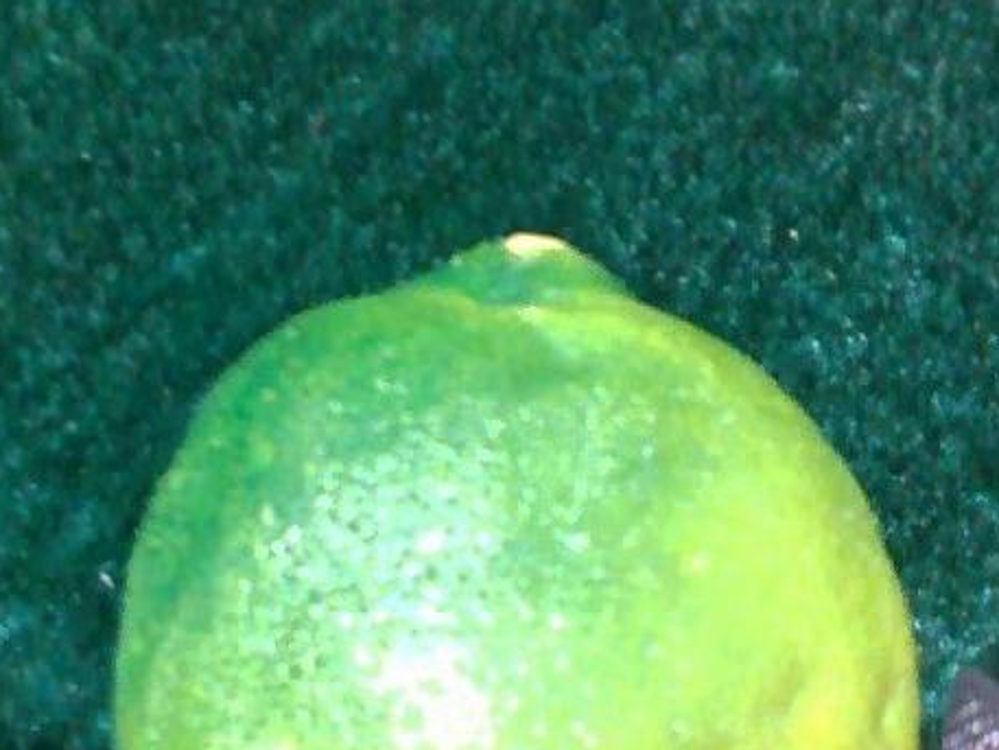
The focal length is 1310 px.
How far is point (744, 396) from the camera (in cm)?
9.2
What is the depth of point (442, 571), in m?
0.08
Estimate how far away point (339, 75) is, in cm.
14.0
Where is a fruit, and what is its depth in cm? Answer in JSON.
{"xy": [516, 657], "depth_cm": 7.7}
